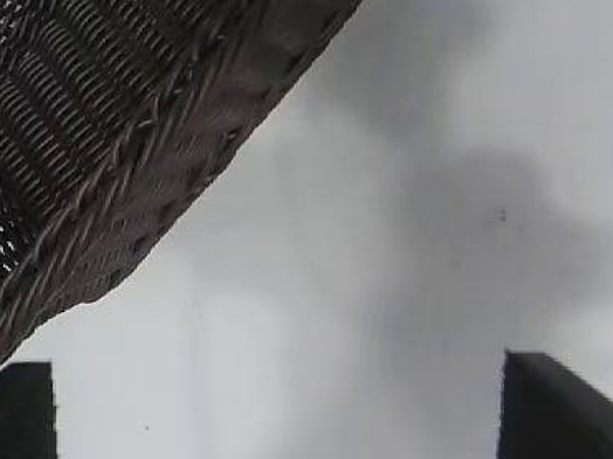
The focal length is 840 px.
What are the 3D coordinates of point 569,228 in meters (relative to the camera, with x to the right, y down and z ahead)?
(0.088, 0.000, 0.291)

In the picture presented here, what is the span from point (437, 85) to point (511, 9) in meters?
0.037

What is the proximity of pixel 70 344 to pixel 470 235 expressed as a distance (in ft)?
0.629

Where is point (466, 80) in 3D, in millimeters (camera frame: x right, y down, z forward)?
(59, -55, 314)

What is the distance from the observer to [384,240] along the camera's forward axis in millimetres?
321

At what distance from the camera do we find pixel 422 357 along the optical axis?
1.011 feet

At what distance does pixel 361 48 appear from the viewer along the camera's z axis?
0.336 metres

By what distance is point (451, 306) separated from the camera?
12.04 inches

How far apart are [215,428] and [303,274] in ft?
0.239

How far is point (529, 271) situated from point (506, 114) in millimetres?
57

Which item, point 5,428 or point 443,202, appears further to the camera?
point 443,202

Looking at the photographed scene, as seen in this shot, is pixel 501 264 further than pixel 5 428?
Yes

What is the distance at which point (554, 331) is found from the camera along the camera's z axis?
0.288 meters

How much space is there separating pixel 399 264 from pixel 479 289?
3.1 cm

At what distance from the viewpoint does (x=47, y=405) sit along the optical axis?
11.7 centimetres

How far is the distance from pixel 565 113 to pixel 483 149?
0.099 feet

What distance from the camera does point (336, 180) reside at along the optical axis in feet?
1.092

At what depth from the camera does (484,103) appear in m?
0.310

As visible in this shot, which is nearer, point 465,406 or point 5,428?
point 5,428

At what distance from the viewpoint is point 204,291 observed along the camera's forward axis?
35.4 cm

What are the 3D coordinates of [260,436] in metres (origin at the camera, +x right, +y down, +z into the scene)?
(-0.018, 0.081, 0.335)
